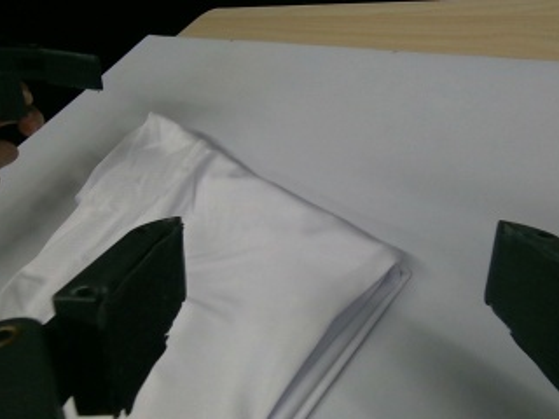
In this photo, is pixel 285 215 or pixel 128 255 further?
pixel 285 215

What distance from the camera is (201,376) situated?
165mm

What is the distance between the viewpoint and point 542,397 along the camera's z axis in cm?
10.9

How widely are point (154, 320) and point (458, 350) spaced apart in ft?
0.34

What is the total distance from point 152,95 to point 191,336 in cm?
29.4

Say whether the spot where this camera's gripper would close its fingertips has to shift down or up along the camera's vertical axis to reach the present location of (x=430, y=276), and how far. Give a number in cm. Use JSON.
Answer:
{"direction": "down", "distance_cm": 2.0}

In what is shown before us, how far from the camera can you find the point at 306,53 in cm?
31.0

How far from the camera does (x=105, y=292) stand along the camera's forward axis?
0.210 feet

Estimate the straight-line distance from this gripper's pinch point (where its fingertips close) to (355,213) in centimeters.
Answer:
7.5

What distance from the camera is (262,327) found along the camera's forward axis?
0.543ft

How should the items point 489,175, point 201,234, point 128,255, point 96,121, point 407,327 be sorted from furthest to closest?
point 96,121, point 201,234, point 489,175, point 407,327, point 128,255

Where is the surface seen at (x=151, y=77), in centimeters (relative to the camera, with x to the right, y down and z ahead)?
(-14.4, -14.8, 43.2)

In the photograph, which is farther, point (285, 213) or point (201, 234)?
point (201, 234)

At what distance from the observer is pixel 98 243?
23.3 centimetres

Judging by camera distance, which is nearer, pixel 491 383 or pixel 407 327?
pixel 491 383

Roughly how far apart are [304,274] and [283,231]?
3.0 centimetres

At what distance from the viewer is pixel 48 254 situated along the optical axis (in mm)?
234

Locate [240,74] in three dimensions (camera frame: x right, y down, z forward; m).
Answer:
(-0.034, -0.120, 0.338)

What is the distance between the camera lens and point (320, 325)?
15.4 centimetres

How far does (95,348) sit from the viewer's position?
6.2 centimetres

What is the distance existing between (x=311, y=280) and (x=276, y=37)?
0.32 meters

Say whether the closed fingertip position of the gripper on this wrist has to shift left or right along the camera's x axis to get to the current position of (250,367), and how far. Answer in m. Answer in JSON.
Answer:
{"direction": "left", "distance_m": 0.026}

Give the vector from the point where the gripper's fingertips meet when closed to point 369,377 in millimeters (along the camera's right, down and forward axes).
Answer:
(18, 54, 22)

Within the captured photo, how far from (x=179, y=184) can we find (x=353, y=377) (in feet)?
0.53

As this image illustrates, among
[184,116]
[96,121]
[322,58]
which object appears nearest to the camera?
[322,58]

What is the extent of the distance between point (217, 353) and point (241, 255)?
50 millimetres

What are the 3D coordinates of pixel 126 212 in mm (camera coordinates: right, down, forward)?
(-94, 2, 238)
